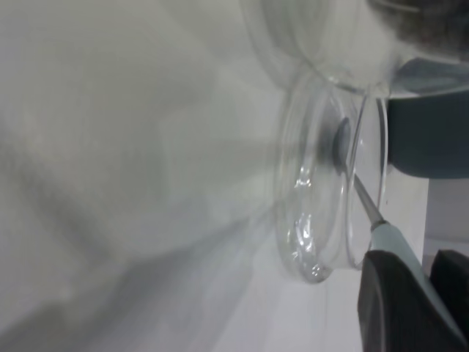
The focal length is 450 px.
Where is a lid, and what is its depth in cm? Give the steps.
Position in the image: (323, 223)
Edges: (318, 282), (338, 88)
Size in the image = sqrt((338 - 318)^2 + (282 - 88)^2) = 195 px
Actual size ≈ 9.7 cm
Distance from the camera = focal length * actual size / size in the image = 450 * 9.7 / 195 = 22.4 cm
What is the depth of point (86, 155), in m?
0.08
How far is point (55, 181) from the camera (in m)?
0.08
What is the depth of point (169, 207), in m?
0.11
